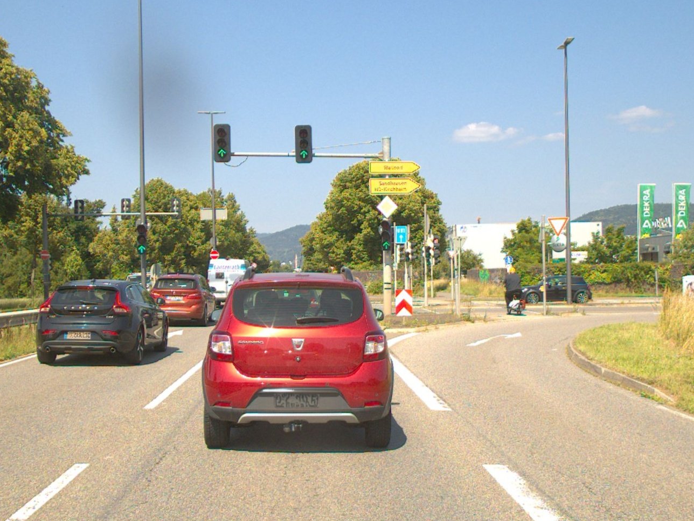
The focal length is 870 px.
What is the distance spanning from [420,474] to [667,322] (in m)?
14.4

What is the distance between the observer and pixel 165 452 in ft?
24.8

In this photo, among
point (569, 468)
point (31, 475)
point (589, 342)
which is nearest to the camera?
point (31, 475)

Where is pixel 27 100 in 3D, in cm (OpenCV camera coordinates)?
(-1923, -917, 5185)

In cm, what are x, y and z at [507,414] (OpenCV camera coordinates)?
(182, 166, 989)

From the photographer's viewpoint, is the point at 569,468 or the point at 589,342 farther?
the point at 589,342

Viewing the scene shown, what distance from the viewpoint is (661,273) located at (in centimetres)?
6039

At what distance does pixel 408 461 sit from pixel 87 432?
322 centimetres

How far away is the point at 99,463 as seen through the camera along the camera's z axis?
23.3 feet

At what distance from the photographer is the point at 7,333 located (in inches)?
692

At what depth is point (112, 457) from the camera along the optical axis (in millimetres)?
7306

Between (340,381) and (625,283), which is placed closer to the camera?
(340,381)

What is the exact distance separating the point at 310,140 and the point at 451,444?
26.4 metres

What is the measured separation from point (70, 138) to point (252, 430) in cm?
5053

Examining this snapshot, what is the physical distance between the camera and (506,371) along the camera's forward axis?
14.4 m

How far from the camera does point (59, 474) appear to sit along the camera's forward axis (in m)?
6.75

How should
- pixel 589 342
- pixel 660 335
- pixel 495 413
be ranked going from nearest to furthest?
1. pixel 495 413
2. pixel 589 342
3. pixel 660 335

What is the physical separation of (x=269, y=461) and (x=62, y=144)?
51.5m

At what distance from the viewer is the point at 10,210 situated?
195ft

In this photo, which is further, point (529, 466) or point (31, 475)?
point (529, 466)

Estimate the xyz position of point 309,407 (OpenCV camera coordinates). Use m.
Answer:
(-0.32, 1.19, 7.37)

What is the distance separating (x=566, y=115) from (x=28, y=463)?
39.7 m

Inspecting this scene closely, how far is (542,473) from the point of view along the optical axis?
6.91 metres
